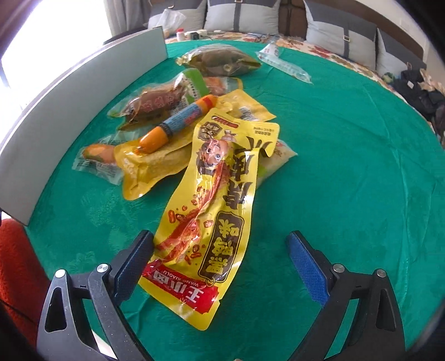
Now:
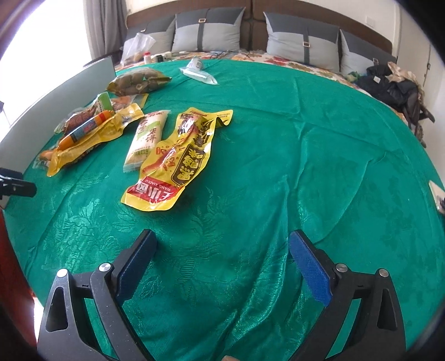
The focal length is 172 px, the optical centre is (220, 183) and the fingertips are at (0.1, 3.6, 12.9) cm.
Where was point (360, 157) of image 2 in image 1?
[426, 187]
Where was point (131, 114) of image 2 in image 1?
[247, 106]
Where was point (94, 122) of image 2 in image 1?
[199, 111]
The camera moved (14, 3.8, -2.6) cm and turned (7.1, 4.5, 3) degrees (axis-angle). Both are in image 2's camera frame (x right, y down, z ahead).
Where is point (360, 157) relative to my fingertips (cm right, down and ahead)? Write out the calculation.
Match in image 1: (426, 187)
Lens distortion: large, but it mostly cancels out here
Corrected for the turn = (426, 187) rotated by (-7.1, -4.5, -3) degrees = (398, 198)
Parallax in y = 198 − 157 = 41 px
Pixels from centre = 198 − 183 = 15 px
Depth = (focal length × move down − pixels from centre × move ahead) / parallax = (172 × 3.8 − 15 × (-2.6)) / 41 = (653.6 − (-39)) / 41 = 692.6 / 41 = 16.9 cm
Right of the camera ≈ 18.7 cm
Down from the camera ≈ -3.5 cm
From the fingertips = (right, down, depth) − fingertips = (18.7, -3.5, 16.9) − (0.1, 3.6, 12.9) = (18.6, -7.1, 4.0) cm
Between the fingers? no
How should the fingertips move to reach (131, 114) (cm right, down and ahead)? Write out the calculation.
Match in image 1: (247, 106)
Lens distortion: too large to triangulate
Depth ≈ 21.0 cm
Right of the camera ≈ -12.8 cm
Down from the camera ≈ -10.0 cm
From the fingertips = (right, down, depth) − fingertips = (-12.8, -10.0, 21.0) − (0.1, 3.6, 12.9) = (-12.9, -13.6, 8.1) cm
Between the fingers? no
